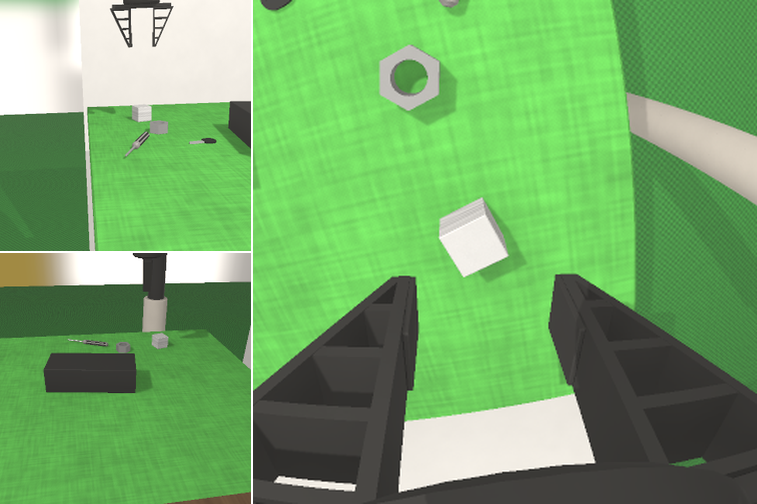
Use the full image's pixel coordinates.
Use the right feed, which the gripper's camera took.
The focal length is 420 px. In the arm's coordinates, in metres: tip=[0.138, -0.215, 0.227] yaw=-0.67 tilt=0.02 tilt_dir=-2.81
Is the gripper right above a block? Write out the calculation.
Block: pixel (471, 237)
Where the gripper would land: (467, 162)
Offset right in the picture ≈ 0.002 m
Offset up in the picture ≈ -0.036 m
Picture right, in the arm's axes = (cos(yaw), sin(yaw)) = (cos(-0.67), sin(-0.67)) = (0.784, -0.621)
Picture up, in the arm's axes = (-sin(yaw), cos(yaw)) = (0.621, 0.784)
Move = offset right × picture right + offset up × picture up = 0.002 × (0.784, -0.621) + (-0.036) × (0.621, 0.784) = (-0.021, -0.029) m
Target = tip + move = (0.138, -0.215) + (-0.021, -0.029) = (0.117, -0.244) m
Distance to move = √((-0.021)² + (-0.029)²) = 0.036 m
Lined up (within 0.02 m)? 0.036 ≥ 0.02, so no
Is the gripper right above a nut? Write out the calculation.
Nut: pixel (387, 77)
Where the gripper would land: (467, 162)
Offset right in the picture ≈ -0.044 m
Offset up in the picture ≈ 0.053 m
Picture right, in the arm's axes = (cos(yaw), sin(yaw)) = (cos(-0.67), sin(-0.67)) = (0.784, -0.621)
Picture up, in the arm's axes = (-sin(yaw), cos(yaw)) = (0.621, 0.784)
Move = offset right × picture right + offset up × picture up = -0.044 × (0.784, -0.621) + 0.053 × (0.621, 0.784) = (-0.002, 0.069) m
Target = tip + move = (0.138, -0.215) + (-0.002, 0.069) = (0.136, -0.146) m
Distance to move = √((-0.002)² + 0.069²) = 0.069 m
Lined up (within 0.02 m)? 0.069 ≥ 0.02, so no
